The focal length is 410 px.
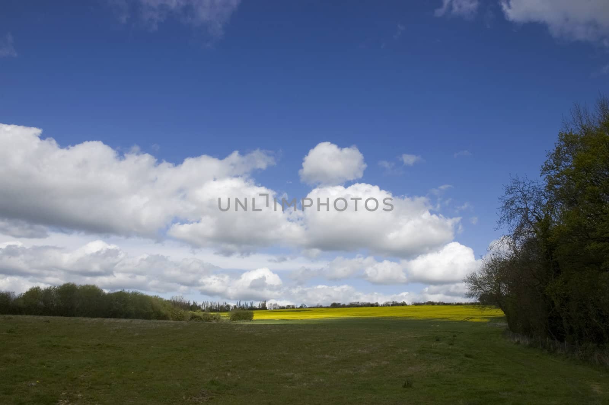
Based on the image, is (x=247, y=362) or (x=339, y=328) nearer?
(x=247, y=362)

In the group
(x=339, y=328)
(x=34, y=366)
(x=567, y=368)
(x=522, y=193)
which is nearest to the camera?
(x=34, y=366)

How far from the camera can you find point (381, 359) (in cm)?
2977

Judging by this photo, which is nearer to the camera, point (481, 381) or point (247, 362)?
point (481, 381)

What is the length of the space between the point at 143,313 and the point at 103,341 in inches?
1725

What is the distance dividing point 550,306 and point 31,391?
4036 cm

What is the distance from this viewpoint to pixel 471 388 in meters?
20.5

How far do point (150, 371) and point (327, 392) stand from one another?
1027 centimetres

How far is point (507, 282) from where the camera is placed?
1799 inches

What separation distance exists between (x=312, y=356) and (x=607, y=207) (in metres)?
21.5

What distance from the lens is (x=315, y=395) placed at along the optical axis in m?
19.8

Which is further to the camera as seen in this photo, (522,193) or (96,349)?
(522,193)

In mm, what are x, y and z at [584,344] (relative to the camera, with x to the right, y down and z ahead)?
(21079, 10704, 30859)

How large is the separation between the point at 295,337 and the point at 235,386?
19.3m

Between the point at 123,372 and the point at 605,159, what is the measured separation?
31272 millimetres

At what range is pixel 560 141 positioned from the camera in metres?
30.9

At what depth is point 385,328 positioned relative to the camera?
54.2 m

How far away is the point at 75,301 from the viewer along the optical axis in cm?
6088

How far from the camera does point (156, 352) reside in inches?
1121

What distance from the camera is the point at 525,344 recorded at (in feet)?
130

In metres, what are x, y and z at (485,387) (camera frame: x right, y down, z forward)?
(9.05, 9.26, 20.48)

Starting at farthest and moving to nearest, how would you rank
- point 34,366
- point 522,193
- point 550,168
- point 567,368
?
point 522,193, point 550,168, point 567,368, point 34,366

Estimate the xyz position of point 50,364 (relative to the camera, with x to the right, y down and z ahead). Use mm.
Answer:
(-13598, 8661, 21969)
